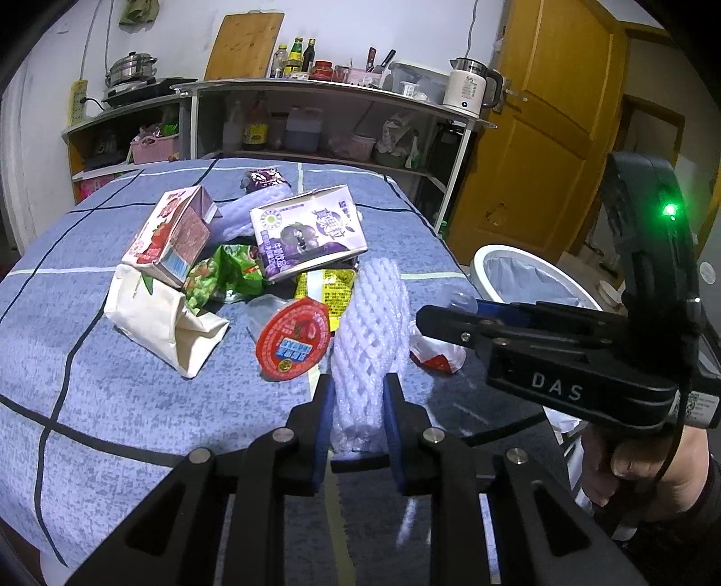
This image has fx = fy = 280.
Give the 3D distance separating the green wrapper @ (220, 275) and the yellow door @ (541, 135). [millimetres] 1411
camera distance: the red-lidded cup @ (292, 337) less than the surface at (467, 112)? Yes
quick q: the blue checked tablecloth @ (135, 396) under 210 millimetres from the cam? Yes
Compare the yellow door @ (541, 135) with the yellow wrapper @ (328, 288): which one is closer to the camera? yellow wrapper
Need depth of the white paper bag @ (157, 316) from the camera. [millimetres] 116
